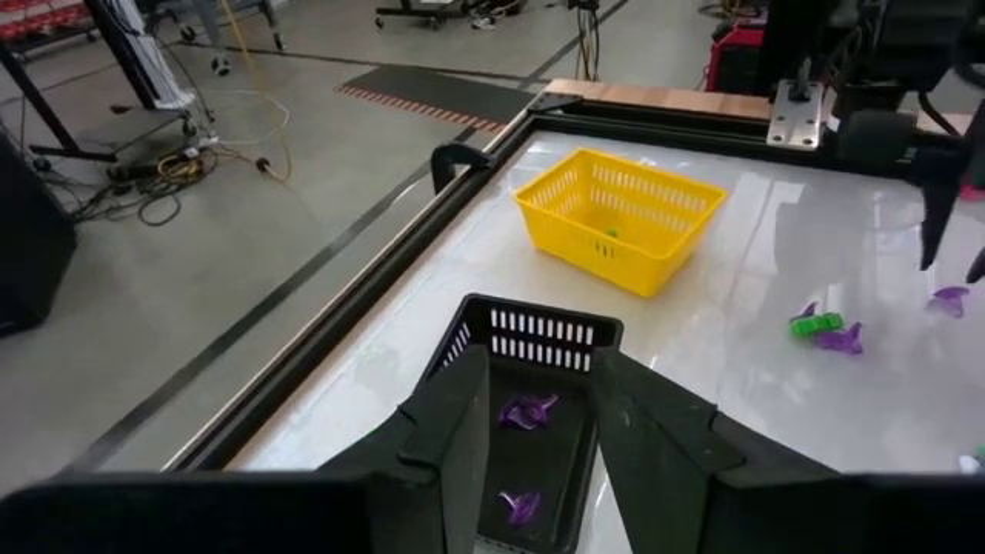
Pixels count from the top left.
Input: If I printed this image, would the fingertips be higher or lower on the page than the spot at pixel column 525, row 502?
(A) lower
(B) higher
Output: B
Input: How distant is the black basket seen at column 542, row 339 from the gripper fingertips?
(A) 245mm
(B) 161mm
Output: A
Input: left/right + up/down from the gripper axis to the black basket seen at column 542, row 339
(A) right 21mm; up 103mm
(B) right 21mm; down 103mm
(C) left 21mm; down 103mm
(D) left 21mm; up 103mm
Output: B
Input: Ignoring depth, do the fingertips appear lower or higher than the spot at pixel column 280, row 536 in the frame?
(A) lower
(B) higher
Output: B
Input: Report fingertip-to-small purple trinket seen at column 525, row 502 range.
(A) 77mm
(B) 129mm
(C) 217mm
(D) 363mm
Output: C
